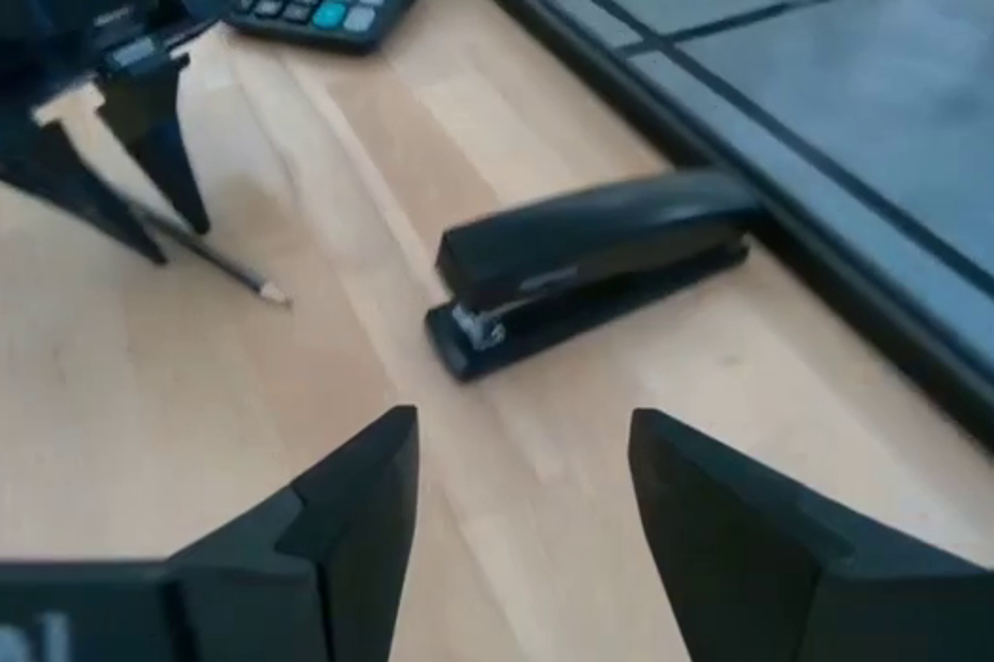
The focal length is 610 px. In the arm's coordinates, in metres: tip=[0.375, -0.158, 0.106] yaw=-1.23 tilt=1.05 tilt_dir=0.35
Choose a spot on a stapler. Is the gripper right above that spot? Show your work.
Stapler: pixel (596, 264)
Where the gripper would land: (513, 616)
Gap right in the image: about 0.034 m
Gap up in the image: about 0.115 m
Image right, in the arm's axes = (cos(yaw), sin(yaw)) = (cos(-1.23), sin(-1.23)) = (0.334, -0.942)
Image up, in the arm's axes = (-sin(yaw), cos(yaw)) = (0.942, 0.334)
Move = gap right * image right + gap up * image up = 0.034 * (0.334, -0.942) + 0.115 * (0.942, 0.334) = (0.120, 0.006) m
New position = tip + move = (0.375, -0.158) + (0.120, 0.006) = (0.495, -0.152) m
Length of the move = sqrt(0.120^2 + 0.006^2) = 0.120 m
Lined up (within 0.02 m)? 0.120 >= 0.02, so no
